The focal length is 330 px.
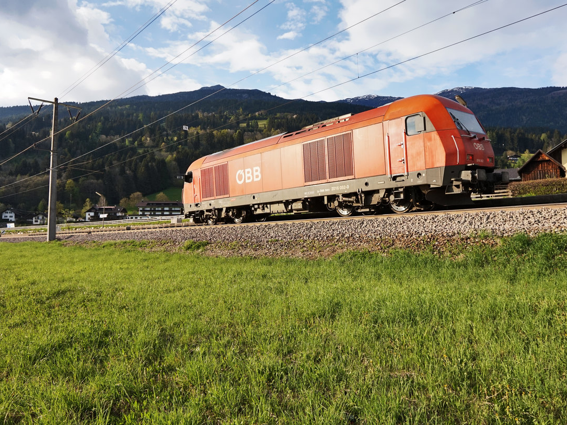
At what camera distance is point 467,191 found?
36.9 feet

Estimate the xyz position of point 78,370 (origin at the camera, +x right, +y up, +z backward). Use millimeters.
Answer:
(-1934, -1489, -3151)

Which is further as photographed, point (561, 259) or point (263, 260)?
point (263, 260)

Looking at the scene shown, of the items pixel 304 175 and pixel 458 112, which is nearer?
pixel 458 112

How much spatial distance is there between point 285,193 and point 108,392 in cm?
1381

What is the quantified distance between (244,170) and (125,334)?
49.4 feet

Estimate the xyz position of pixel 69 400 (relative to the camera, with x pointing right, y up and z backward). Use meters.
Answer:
(-1.67, -1.47, -2.62)

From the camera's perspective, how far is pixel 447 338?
324cm

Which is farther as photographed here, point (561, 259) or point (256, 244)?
point (256, 244)

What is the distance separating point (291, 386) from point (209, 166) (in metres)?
19.9

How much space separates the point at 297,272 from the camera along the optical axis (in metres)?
7.51

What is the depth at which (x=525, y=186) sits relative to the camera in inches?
981

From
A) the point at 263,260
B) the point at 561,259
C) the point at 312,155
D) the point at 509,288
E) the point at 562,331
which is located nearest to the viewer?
the point at 562,331

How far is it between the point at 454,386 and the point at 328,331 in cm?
149

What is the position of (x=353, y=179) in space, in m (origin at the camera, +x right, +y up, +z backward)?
(2.81, 1.32, -13.42)

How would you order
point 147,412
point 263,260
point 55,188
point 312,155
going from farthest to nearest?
point 55,188, point 312,155, point 263,260, point 147,412

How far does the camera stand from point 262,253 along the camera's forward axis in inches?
438

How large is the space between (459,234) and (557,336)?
562 centimetres

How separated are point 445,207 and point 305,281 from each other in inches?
401

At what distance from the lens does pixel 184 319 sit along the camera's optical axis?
4526 millimetres

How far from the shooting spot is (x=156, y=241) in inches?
667

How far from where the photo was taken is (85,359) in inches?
135

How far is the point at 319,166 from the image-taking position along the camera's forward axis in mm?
14777
